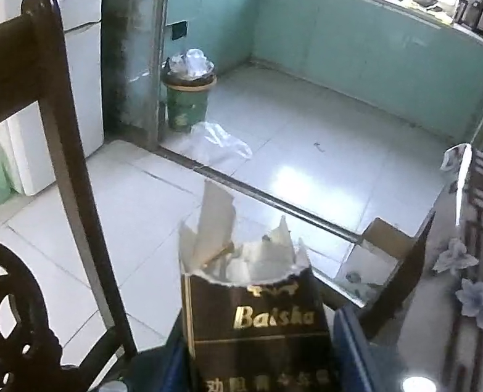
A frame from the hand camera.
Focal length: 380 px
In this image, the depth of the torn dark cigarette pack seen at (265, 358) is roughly 9 cm.
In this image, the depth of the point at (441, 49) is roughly 208 cm.
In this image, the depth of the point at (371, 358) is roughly 8 cm.
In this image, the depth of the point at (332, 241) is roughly 146 cm.
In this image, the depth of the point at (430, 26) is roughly 204 cm.
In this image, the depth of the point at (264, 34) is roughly 263 cm.
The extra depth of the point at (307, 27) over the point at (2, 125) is 127 cm.
